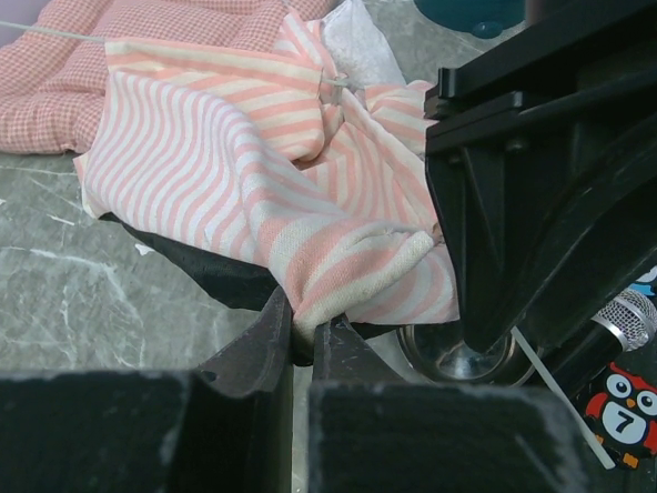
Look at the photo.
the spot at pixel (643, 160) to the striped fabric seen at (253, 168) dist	4.7 in
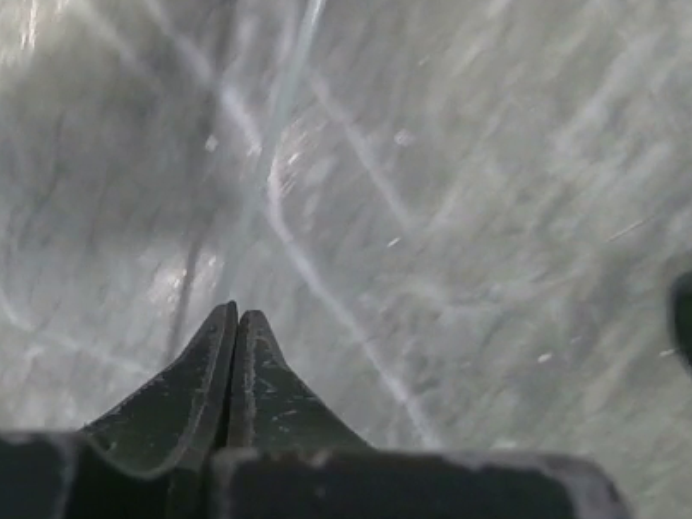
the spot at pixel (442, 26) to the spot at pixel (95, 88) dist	3.4 in
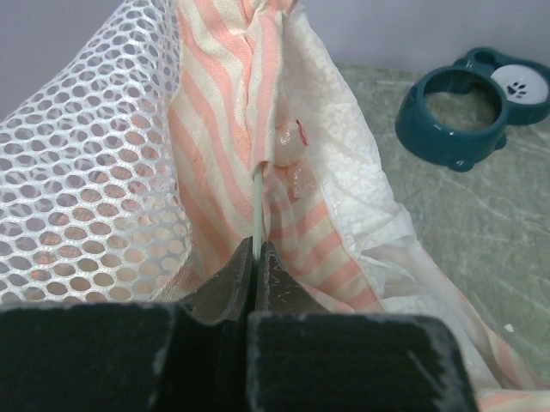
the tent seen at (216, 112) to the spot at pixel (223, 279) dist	4.1 in
